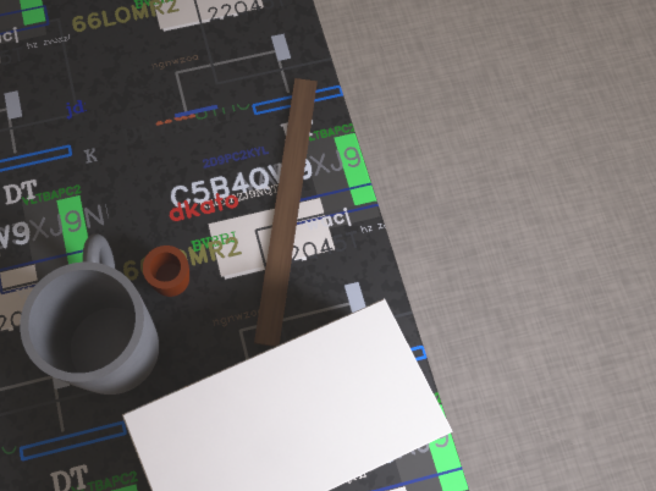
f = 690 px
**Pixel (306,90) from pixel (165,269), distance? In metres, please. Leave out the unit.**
0.18

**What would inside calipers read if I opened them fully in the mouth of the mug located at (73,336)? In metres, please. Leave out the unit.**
0.06

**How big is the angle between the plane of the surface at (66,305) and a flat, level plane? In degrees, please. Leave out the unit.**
88

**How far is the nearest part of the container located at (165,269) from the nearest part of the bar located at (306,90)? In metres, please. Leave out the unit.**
0.05

